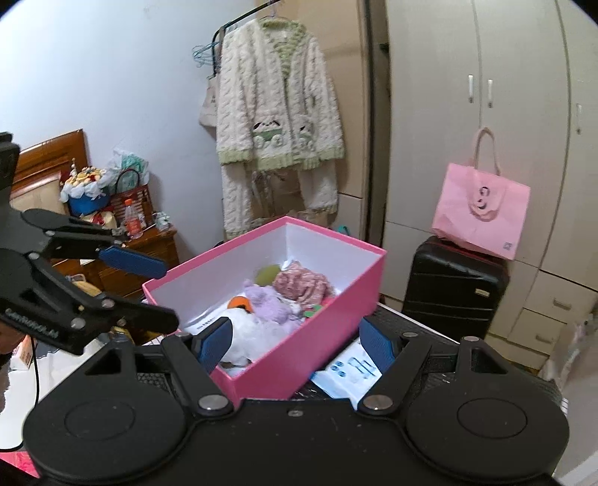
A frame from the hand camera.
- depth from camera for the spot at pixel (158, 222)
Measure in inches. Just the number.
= 45.9
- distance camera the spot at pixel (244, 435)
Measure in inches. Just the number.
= 1.9
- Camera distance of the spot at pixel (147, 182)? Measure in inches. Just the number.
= 48.7
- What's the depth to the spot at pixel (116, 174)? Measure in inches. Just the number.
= 42.2
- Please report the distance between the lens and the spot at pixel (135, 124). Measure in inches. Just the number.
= 44.5
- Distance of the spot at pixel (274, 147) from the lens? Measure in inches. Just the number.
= 39.7
